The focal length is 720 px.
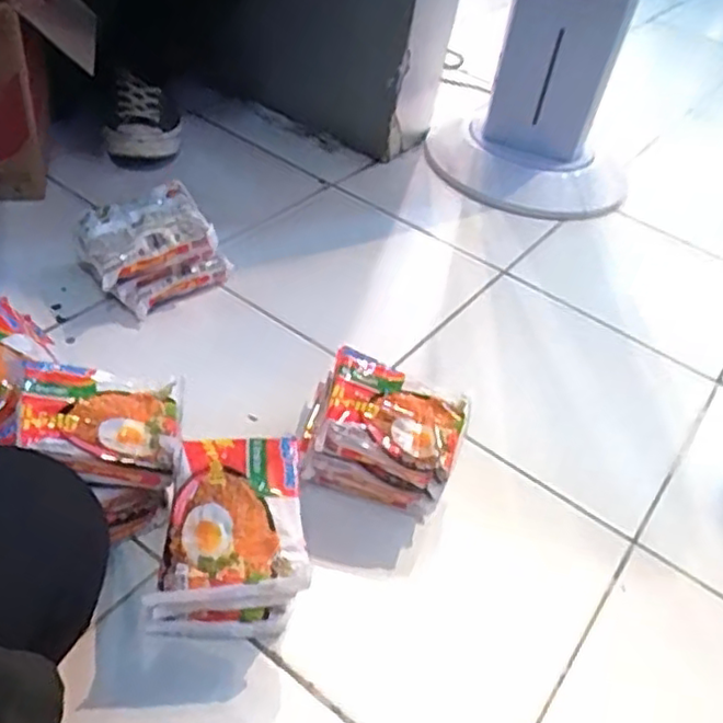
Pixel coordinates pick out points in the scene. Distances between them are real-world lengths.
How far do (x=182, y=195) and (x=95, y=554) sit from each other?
18.02 inches

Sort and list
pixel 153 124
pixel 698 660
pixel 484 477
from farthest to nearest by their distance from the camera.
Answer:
1. pixel 153 124
2. pixel 484 477
3. pixel 698 660

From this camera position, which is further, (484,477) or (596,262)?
(596,262)

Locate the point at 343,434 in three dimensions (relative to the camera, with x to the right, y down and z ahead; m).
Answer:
(-0.015, 0.060, 0.587)

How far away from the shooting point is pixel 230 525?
1.658ft

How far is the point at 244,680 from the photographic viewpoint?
52.4 centimetres

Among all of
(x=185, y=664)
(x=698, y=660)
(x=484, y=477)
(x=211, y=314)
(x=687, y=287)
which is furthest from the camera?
(x=687, y=287)

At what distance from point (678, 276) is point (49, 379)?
0.966 metres

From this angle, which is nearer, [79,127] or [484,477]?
[484,477]

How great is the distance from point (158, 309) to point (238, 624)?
397mm

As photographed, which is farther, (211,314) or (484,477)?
(211,314)

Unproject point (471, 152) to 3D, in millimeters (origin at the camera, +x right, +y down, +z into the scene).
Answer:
(179, -340, 1168)

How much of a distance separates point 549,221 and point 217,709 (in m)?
0.811

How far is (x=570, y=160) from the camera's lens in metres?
1.085

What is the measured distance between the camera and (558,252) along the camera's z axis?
109.9 cm

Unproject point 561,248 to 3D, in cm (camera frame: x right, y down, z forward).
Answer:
(30.4, -17.2, 109.1)

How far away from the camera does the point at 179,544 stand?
499mm

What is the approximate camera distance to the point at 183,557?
1.626ft

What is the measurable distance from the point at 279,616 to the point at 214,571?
82 mm

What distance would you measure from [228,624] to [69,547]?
137 mm

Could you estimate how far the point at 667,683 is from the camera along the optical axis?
22.75 inches

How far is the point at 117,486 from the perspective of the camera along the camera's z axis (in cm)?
55.8

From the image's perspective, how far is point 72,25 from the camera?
34.15 inches
